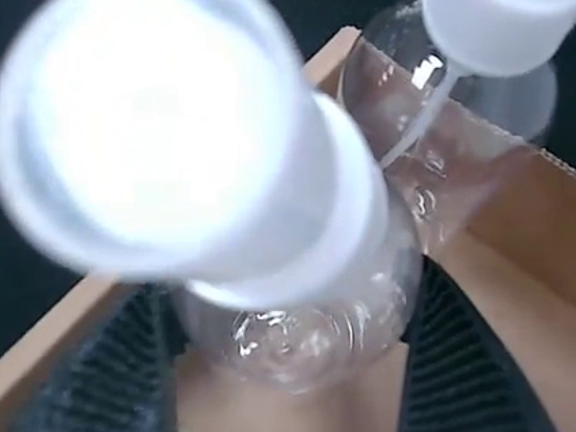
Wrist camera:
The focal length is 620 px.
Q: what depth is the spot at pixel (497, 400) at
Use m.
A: 0.089 m
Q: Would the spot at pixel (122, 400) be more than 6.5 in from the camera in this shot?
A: no
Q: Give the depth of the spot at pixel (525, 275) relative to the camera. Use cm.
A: 17.8 cm
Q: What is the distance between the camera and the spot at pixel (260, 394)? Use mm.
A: 165 mm
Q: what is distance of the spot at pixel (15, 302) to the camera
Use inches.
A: 6.7 in
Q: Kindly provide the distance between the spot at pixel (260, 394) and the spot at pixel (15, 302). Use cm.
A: 6.9 cm
